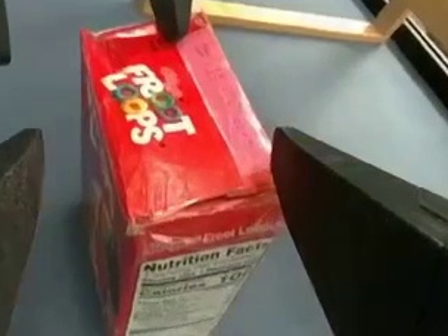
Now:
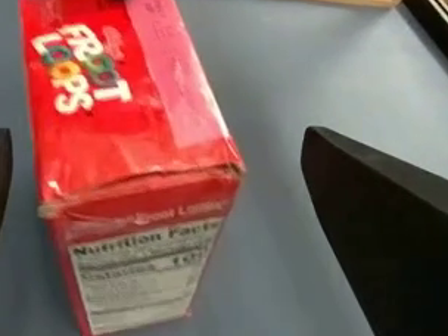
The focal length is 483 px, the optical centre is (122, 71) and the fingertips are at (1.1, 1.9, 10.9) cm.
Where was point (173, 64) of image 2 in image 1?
[226, 101]
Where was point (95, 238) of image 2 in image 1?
[166, 255]
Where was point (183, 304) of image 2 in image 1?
[210, 325]
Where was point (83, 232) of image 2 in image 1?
[157, 249]
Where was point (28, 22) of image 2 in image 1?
[95, 63]
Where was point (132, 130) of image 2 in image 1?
[198, 159]
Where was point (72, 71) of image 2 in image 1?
[142, 107]
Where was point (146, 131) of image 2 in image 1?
[211, 161]
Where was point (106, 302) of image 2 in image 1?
[150, 321]
